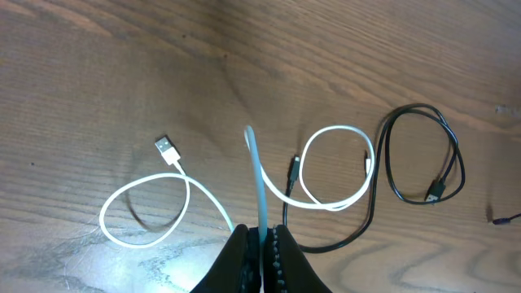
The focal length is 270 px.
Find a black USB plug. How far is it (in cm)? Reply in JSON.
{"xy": [435, 192], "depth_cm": 37.2}
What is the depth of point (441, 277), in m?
0.377
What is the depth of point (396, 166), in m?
0.356
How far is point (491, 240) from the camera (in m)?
0.412
